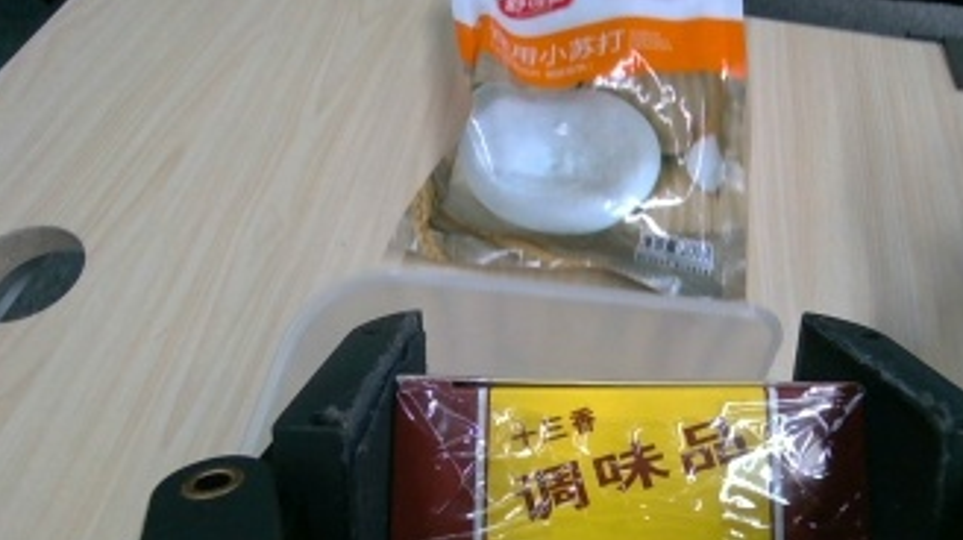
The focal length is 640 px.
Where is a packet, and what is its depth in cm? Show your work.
Location: (588, 183)
Edges: (464, 126), (746, 132)
Size in pixels = sqrt((746 - 464)**2 + (132 - 126)**2) = 282 px
Physical size ~ 13.0 cm
Depth = focal length * physical size / size in pixels = 640 * 13.0 / 282 = 29.5 cm
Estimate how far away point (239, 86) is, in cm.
33.8
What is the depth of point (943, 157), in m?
0.330
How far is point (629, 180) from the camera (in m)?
0.273
